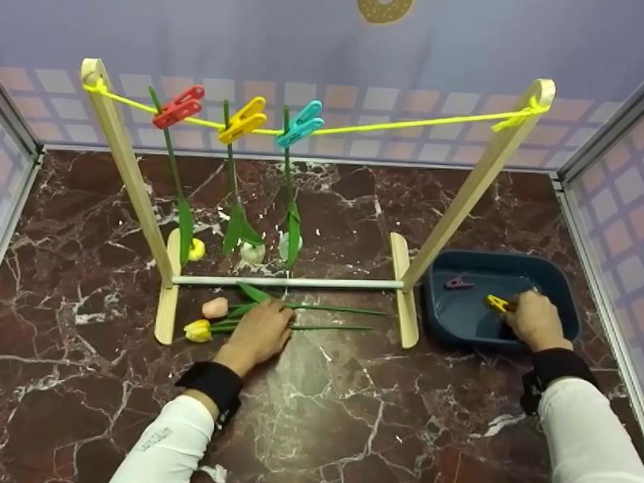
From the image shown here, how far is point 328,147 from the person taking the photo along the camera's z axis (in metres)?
0.928

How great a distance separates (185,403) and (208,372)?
61 millimetres

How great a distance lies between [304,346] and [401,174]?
0.441 meters

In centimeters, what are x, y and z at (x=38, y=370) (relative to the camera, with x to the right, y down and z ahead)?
(-46.2, 21.1, 63.3)

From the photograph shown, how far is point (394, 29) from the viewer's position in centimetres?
69.9

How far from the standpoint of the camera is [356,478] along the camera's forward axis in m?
0.632

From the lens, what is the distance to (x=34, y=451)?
0.579 meters

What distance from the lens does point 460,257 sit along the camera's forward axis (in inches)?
32.68

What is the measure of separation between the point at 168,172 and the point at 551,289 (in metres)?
0.796

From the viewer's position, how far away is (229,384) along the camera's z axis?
53.6 centimetres

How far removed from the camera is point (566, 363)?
0.590 m

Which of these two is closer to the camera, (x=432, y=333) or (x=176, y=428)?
(x=176, y=428)

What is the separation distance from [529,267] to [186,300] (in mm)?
649

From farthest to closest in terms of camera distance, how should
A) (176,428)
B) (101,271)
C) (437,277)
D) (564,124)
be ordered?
(564,124) → (437,277) → (101,271) → (176,428)

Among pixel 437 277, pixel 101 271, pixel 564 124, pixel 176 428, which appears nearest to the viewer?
pixel 176 428

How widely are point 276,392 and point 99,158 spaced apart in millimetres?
617

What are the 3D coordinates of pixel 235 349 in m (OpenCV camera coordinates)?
(-0.122, 0.153, 0.578)

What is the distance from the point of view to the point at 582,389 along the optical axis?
1.776ft

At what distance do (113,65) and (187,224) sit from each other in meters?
0.320

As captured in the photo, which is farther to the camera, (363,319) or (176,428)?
(363,319)

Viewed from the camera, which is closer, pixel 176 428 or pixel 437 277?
pixel 176 428

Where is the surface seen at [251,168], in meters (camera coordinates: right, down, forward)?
(-0.153, -0.159, 0.888)

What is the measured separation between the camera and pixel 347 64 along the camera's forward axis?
29.45 inches
